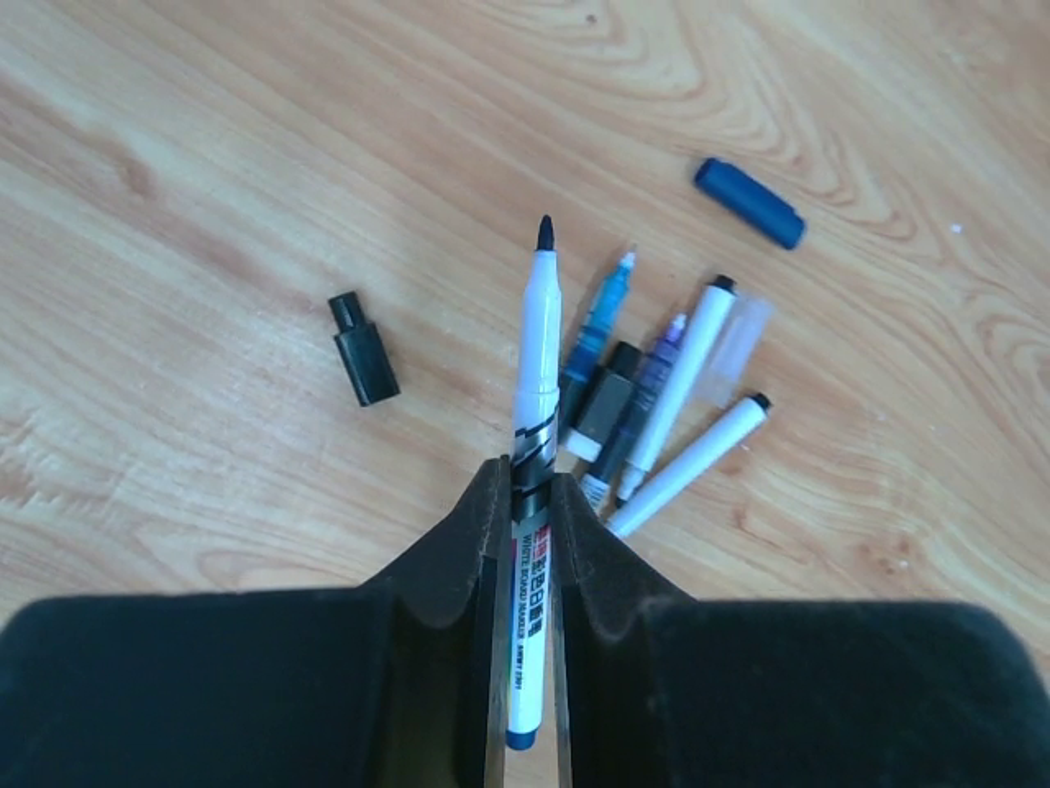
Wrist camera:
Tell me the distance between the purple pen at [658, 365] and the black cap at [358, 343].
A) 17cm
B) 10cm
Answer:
B
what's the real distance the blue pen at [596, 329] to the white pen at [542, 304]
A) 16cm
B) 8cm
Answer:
B
